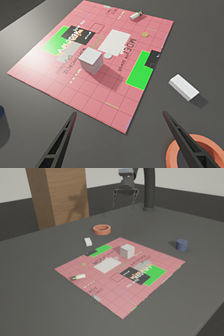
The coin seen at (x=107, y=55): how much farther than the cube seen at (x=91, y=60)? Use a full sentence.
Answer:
Depth-wise, the coin seen at (x=107, y=55) exceeds the cube seen at (x=91, y=60) by 58 mm.
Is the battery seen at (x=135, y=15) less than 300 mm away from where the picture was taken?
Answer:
No.
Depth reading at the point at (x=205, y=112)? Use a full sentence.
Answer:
Along the camera's viewing axis, the point at (x=205, y=112) is 299 mm out.
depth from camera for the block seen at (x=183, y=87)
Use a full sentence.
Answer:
The camera sees the block seen at (x=183, y=87) at a depth of 315 mm.
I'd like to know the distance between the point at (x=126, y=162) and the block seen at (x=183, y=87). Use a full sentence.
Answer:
The point at (x=126, y=162) and the block seen at (x=183, y=87) are 200 mm apart.
